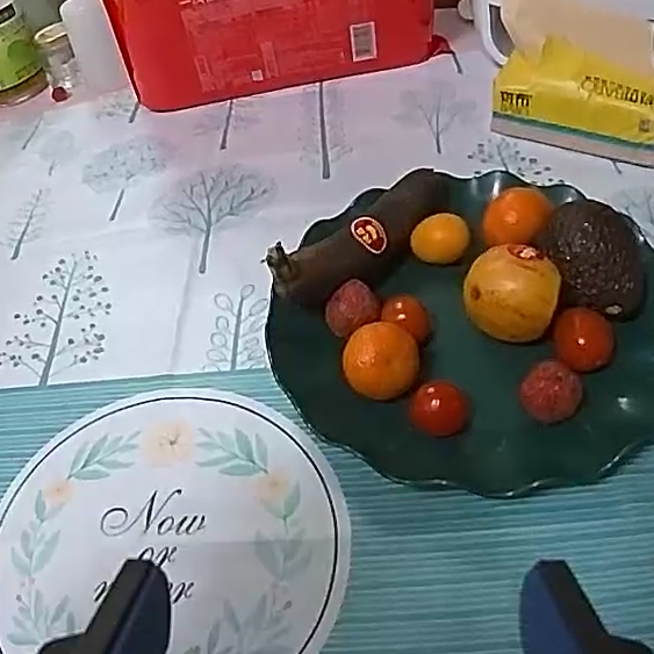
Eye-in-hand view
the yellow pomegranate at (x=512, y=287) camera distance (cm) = 35.2
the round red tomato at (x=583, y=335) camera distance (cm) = 35.8
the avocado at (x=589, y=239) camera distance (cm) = 36.5
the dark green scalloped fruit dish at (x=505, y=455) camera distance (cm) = 34.0
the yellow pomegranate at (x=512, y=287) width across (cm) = 4.9
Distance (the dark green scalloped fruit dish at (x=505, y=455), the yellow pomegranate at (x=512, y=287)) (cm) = 8.6
